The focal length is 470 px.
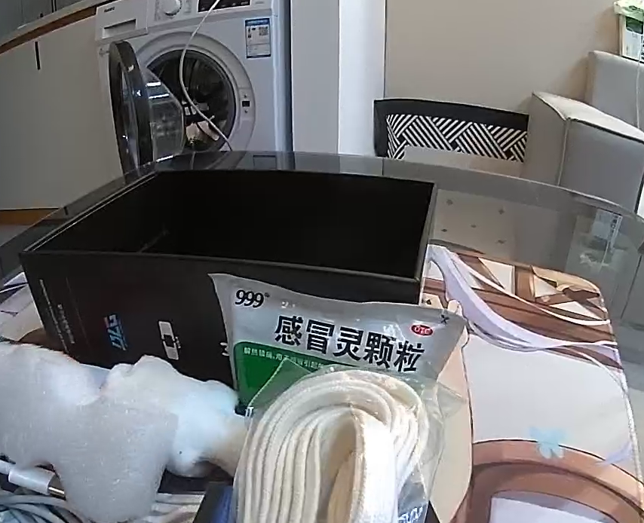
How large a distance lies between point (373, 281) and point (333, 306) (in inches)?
0.60

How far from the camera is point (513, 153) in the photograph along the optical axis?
5.007 feet

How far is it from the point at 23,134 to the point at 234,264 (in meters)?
1.975

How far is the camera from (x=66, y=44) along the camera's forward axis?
4.445ft

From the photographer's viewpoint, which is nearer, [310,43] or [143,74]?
[143,74]

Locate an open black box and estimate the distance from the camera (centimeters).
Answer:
(234, 237), 28.6 centimeters

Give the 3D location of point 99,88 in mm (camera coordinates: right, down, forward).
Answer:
(-747, -649, 1407)

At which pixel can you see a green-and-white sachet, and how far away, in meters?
(339, 343), 0.148 meters

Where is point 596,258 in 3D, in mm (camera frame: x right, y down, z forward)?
(265, -18, 397)

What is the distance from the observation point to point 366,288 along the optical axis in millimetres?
146

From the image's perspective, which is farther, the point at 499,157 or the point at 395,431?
the point at 499,157

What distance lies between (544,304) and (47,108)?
1.844m

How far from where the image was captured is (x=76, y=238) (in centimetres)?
21.7

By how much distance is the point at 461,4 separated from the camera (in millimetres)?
1385

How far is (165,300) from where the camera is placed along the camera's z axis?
0.564 feet

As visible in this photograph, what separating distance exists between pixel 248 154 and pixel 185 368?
0.532 m

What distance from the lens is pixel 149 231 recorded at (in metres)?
0.281

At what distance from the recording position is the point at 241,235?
28.3 cm

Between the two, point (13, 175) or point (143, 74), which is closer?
point (143, 74)
